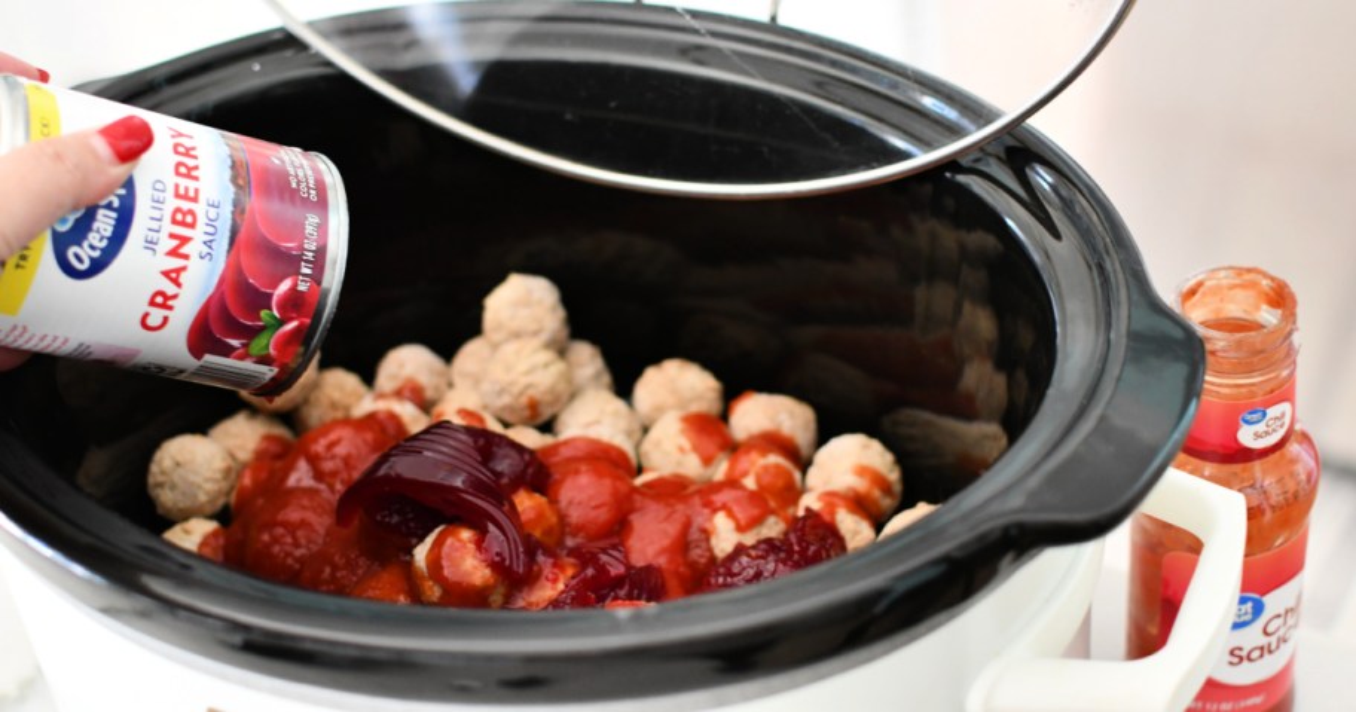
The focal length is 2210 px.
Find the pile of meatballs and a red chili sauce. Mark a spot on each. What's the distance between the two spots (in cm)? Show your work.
Pile of meatballs: at (558, 410), depth ≈ 82.0 cm
Red chili sauce: at (506, 519), depth ≈ 67.8 cm
Gap across the image ≈ 3.1 cm
Depth gap = 82.0 - 67.8 = 14.2 cm
Straight-line distance = √(gap across the image² + depth gap²) = √(3.1² + 14.2²) = 14.5 cm
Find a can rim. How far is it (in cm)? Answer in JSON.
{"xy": [332, 274], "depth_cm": 64.0}
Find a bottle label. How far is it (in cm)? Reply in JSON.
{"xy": [1242, 425], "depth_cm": 69.4}
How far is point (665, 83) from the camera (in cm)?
76.7
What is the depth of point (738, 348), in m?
0.829
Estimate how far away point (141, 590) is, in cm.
56.1
